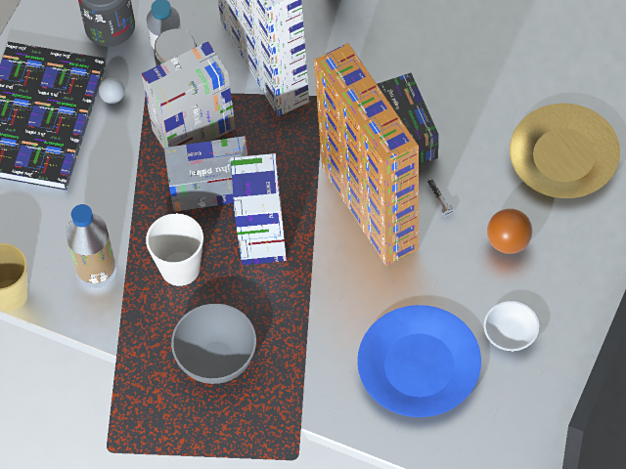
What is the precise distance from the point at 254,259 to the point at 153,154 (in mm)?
247

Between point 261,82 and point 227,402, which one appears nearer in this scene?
point 227,402

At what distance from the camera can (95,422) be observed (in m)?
4.06

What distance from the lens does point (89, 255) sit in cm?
337.4

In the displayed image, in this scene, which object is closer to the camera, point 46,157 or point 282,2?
point 282,2

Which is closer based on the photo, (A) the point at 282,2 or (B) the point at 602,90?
(A) the point at 282,2

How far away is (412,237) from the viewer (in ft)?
11.25

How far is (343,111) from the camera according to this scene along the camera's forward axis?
326.0cm

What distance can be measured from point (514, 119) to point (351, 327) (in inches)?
16.82

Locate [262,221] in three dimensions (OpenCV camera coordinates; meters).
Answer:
(-0.072, -0.019, 3.358)

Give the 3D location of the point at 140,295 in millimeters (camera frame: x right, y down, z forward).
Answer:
(-254, 90, 3454)

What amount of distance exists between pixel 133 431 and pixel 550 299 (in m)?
0.63

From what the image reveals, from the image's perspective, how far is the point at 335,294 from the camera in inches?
135.59

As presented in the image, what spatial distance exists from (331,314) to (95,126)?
19.13 inches

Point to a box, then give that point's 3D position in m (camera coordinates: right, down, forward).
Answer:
(368, 153), at (0.076, -0.111, 3.245)

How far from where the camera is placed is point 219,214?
3.51 metres

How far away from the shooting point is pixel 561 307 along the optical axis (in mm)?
3420

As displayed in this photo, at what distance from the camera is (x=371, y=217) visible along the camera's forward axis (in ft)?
11.17
